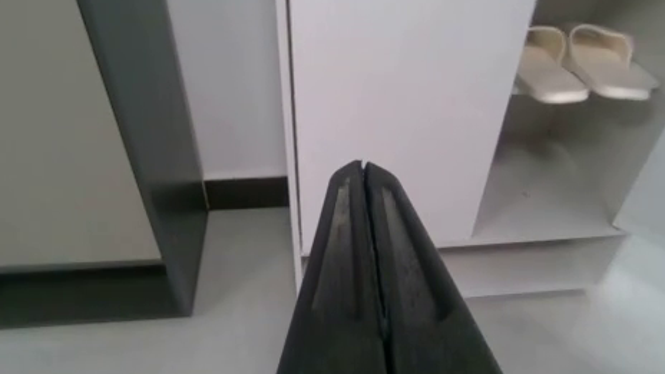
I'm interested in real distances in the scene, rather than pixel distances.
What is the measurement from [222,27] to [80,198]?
0.323 m

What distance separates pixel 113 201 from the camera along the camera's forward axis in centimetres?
56.8

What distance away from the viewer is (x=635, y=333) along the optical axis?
73.7 centimetres

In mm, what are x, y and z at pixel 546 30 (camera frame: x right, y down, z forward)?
(280, -204, 625)

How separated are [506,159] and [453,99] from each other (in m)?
0.322

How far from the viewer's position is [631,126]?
0.647 m

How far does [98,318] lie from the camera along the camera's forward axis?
0.714 metres

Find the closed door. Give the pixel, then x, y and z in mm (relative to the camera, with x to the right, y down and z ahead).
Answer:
[413,63], at (82, -125, 487)

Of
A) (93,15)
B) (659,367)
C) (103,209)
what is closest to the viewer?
(93,15)

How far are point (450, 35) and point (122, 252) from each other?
48.8cm

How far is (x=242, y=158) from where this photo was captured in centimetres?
86.6

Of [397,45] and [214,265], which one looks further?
[214,265]

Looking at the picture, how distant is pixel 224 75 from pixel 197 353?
433 millimetres

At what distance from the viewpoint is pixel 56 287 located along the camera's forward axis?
0.730 m

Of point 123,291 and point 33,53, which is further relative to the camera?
point 123,291

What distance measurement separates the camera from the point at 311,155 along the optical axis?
54.7cm

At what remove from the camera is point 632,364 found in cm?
70.4

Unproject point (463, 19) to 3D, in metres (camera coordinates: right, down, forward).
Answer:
(0.127, -0.162, 0.463)
